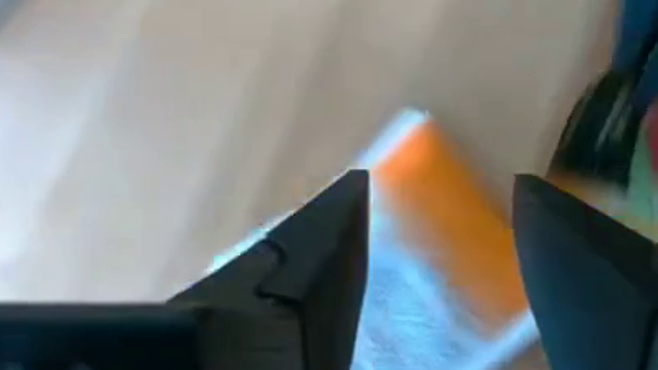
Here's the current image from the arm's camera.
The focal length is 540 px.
Query: For the fingers to point straight at the white-orange sachet at pixel [441, 239], how much horizontal and vertical travel is needed (centimeters)?
Result: Left 0.0 cm, down 2.4 cm
Query: how far forward along the gripper's pointing direction is the white-orange sachet at pixel [441, 239] relative to the finger tips
(Unit: centimeters)
Result: 2.2 cm
